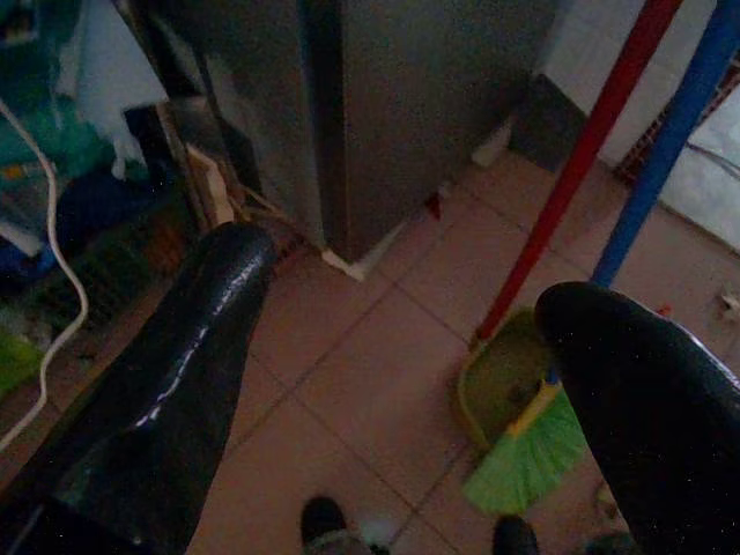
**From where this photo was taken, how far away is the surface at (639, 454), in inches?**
2.7

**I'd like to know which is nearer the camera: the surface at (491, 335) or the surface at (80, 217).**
surface at (80, 217)

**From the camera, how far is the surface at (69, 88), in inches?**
18.2

